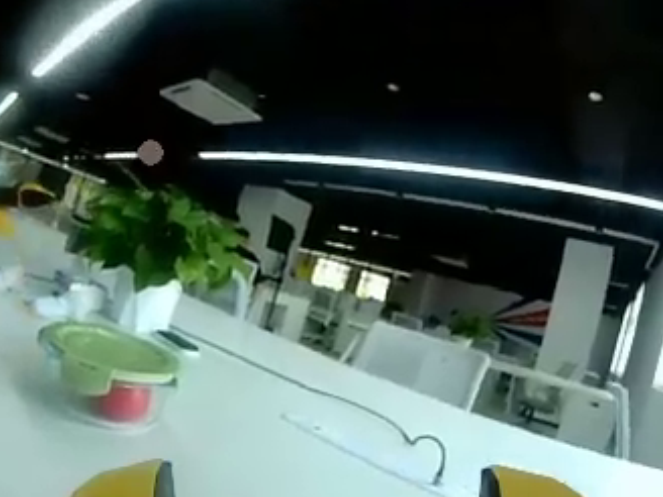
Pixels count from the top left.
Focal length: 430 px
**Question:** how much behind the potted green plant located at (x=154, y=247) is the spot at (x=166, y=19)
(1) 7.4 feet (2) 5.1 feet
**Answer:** 1

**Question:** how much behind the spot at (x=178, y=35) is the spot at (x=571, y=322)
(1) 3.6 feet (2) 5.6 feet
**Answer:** 1

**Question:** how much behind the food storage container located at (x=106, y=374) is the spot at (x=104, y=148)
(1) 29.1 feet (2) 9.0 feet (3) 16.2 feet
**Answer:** 3

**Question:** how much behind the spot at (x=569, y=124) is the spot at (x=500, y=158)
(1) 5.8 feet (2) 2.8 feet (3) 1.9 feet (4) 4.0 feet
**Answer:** 2

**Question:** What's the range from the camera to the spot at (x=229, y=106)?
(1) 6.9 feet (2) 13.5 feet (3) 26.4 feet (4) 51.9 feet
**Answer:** 2

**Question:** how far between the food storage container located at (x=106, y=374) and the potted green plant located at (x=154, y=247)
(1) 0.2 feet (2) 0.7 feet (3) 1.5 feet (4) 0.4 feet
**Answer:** 3

